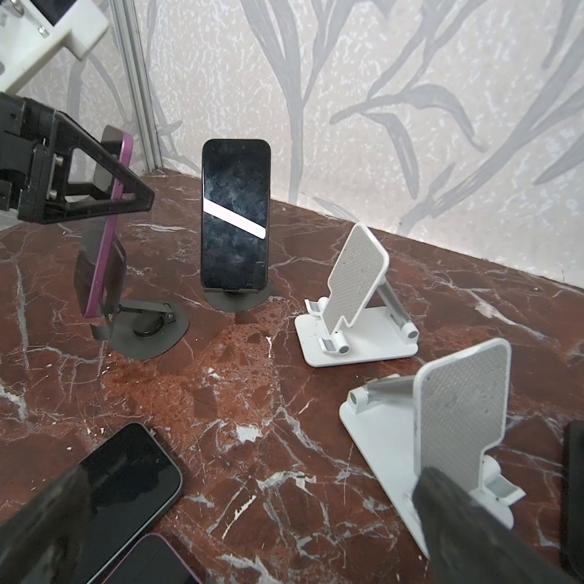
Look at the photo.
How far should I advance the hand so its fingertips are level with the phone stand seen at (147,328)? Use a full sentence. The approach-axis offset between the TCP and the phone stand seen at (147,328) is 23.9 centimeters.
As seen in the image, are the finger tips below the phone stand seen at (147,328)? Yes.
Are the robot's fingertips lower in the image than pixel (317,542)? No.
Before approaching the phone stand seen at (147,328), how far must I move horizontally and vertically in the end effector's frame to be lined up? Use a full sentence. Aligning the claw with the phone stand seen at (147,328) in the tool frame takes 11.3 centimeters left and 10.1 centimeters down.
